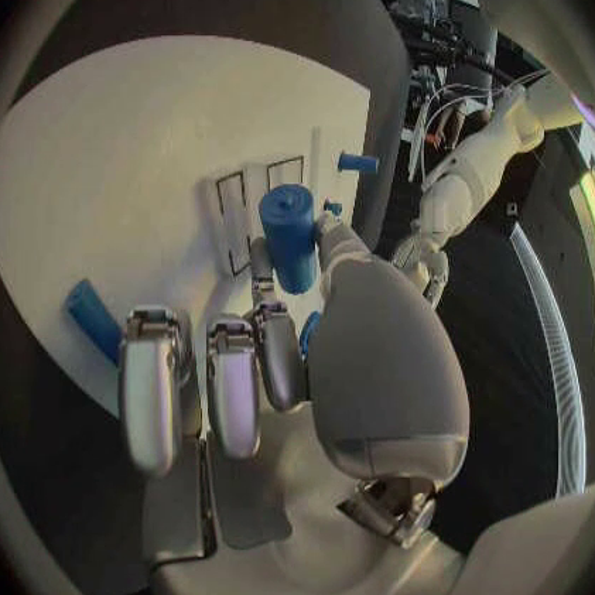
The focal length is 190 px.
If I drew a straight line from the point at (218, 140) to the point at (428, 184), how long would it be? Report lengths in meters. 0.402 meters
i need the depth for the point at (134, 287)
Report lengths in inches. 3.2 inches
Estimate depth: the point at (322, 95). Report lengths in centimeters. 14.4 centimeters
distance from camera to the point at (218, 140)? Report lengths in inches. 3.6 inches
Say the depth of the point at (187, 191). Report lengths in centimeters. 9.0 centimeters
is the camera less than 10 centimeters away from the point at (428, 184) No
